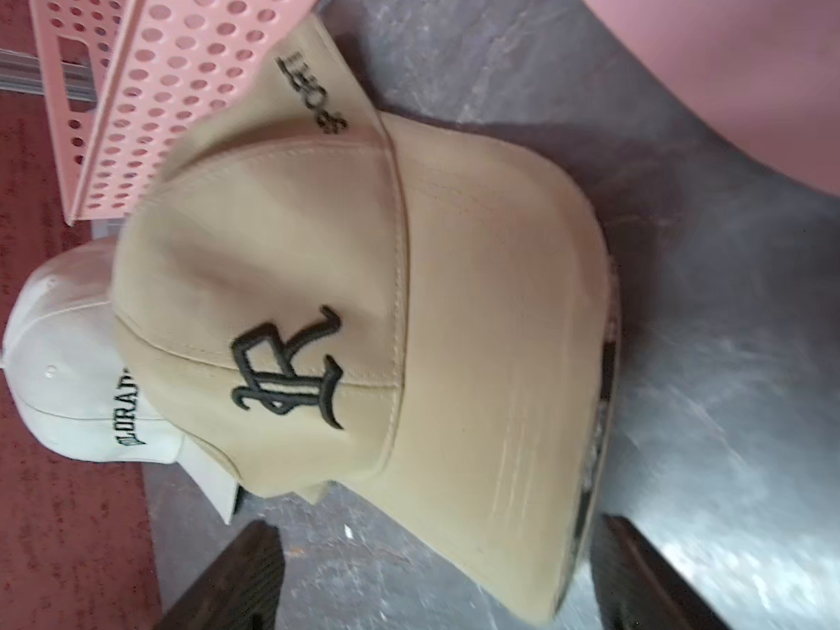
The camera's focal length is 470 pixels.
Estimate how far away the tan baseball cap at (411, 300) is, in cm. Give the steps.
True span ~ 15.4 cm
Edge pixels: (295, 490), (507, 144)
Apparent span = sqrt((507 - 295)**2 + (490 - 144)**2) = 406 px
Distance from the camera = focal length * true span / apparent span = 470 * 15.4 / 406 = 17.8 cm
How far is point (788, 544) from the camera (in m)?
0.12
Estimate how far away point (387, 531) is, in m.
0.24
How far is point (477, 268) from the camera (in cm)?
15.6
